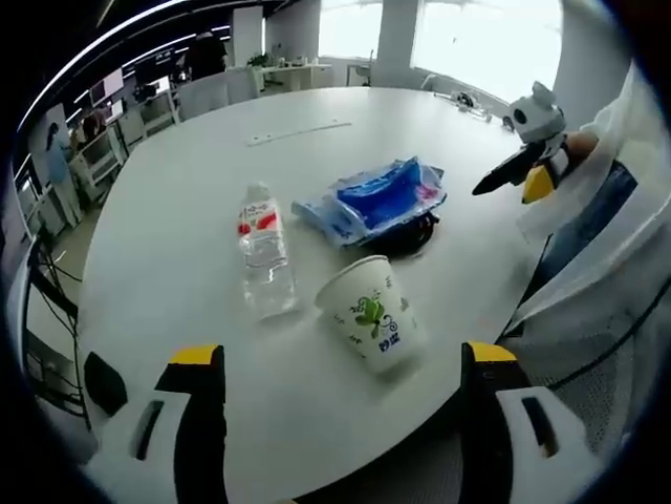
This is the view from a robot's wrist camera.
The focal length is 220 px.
### If the lens is focused on the cup, should I tell the photographer to turn the focus farther or nearer to sharpen the blue tissue pack?
farther

### For a loop over y counting up from 0 in top-left-origin pixel coordinates, which is reached first, the blue tissue pack or the cup?
the blue tissue pack

### For the blue tissue pack and the cup to be equally far from the camera by moving only the blue tissue pack, should the blue tissue pack go away from the camera or toward the camera?
toward the camera

### Which side of the blue tissue pack would I tap, left or right as seen in the image, to move it farther from the bottle located at (268,282)?
left

### If a gradient fades the image to black at its top edge, which of the blue tissue pack or the cup would be dimmed more?
the blue tissue pack

### Going straight to the bottle located at (268,282) from the cup, does the wrist move toward the image's left or right side?
left

